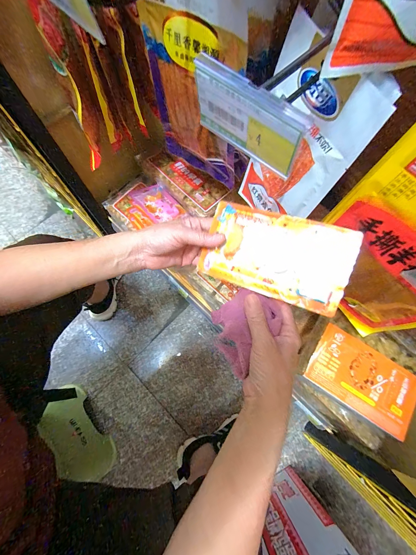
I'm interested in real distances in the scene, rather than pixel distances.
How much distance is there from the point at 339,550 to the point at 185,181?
790mm

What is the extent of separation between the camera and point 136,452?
2.236 feet

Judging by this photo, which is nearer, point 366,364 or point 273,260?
point 273,260

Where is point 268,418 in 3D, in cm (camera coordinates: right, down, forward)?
(5.9, 14.0, 23.6)

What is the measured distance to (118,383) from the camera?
0.733 meters

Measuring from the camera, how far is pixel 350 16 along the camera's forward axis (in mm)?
156

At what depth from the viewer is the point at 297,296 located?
0.892ft

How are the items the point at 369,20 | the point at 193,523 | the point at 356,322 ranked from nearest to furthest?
the point at 369,20, the point at 193,523, the point at 356,322

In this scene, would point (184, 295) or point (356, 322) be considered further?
point (184, 295)

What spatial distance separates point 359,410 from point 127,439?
617 mm

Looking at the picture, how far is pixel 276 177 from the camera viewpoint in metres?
0.350

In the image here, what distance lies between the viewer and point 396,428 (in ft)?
1.334

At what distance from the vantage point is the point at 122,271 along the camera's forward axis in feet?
1.059

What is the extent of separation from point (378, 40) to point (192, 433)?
0.825 meters

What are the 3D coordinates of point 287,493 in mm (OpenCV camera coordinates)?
(196, 533, 591)

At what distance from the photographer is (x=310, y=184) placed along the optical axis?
299 millimetres

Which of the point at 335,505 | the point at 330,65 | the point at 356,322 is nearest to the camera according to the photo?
the point at 330,65

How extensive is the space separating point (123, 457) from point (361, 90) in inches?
35.27

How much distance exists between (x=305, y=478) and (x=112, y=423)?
0.578m

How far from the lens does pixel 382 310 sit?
33.4 cm

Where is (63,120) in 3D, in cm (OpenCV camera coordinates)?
(-33.7, -36.8, 55.9)

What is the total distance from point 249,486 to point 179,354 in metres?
0.559

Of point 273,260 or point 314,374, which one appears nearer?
point 273,260
